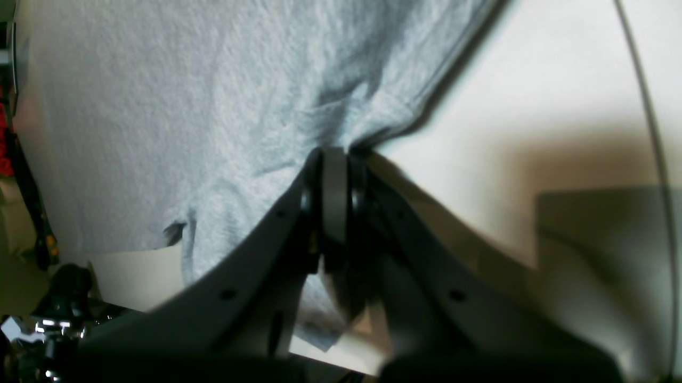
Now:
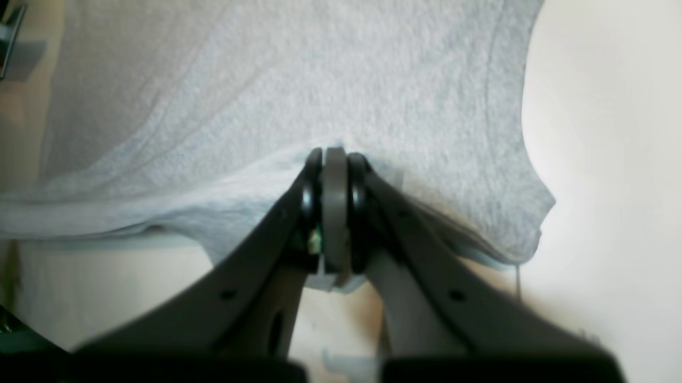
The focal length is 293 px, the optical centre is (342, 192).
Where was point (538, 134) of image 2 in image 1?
out of view
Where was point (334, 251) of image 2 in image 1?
on the gripper
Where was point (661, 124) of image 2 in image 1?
out of view
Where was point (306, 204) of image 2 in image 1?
on the gripper
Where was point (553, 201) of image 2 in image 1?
out of view
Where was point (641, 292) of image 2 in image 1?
out of view
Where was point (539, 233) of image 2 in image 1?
out of view
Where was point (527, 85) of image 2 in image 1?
out of view
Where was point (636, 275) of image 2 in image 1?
out of view
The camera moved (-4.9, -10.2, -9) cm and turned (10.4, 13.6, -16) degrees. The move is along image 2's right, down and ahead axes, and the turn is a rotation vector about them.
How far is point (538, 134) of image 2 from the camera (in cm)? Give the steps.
Same point in image 1: out of view, so can't triangulate
Estimated depth ≈ 18.3 cm
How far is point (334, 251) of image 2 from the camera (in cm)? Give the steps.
Same point in image 1: it moves with the camera, so can't triangulate
Estimated depth ≈ 9.3 cm
